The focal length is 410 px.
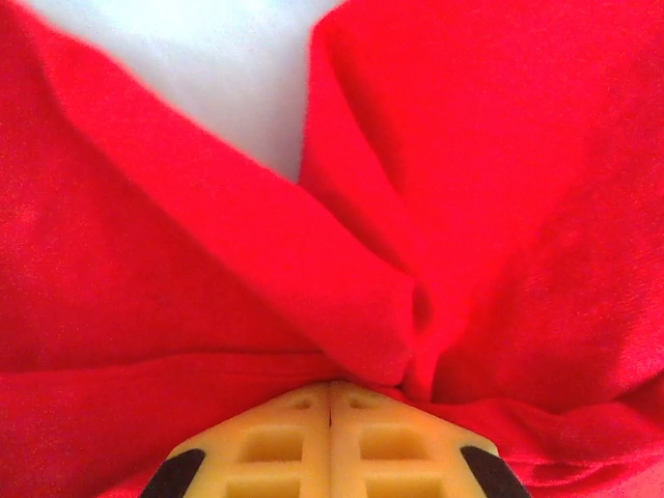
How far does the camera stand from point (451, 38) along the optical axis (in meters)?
0.074

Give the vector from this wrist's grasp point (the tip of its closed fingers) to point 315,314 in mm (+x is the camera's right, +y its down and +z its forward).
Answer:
(-3, -23, -13)

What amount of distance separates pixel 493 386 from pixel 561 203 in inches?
1.68

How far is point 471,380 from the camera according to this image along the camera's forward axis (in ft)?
0.297

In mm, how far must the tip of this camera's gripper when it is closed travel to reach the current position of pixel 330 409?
18

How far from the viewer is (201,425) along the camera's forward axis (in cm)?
8.4

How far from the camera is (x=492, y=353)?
89 mm

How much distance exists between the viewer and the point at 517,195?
3.28 inches

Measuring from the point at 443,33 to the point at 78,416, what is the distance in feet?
0.331

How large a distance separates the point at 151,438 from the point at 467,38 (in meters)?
0.099

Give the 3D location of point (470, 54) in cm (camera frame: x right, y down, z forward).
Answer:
(2.7, -3.6, 7.5)

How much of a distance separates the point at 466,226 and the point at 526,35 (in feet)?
0.121

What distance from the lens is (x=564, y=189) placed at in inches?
3.33

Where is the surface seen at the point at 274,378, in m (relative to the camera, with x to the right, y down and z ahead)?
(-0.011, 0.026, 0.084)

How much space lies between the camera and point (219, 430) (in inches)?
2.69

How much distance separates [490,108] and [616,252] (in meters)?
0.042

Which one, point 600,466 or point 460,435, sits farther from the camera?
point 600,466

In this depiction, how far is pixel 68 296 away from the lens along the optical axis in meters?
0.076

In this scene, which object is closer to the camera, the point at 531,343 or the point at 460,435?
the point at 460,435

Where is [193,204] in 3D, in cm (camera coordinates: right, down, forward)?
(-2.4, -0.8, 7.4)

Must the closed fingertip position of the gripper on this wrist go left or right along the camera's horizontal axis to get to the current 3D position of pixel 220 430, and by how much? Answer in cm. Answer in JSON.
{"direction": "left", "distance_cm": 1.9}

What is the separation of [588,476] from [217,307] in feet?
0.303

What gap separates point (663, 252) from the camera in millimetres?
84
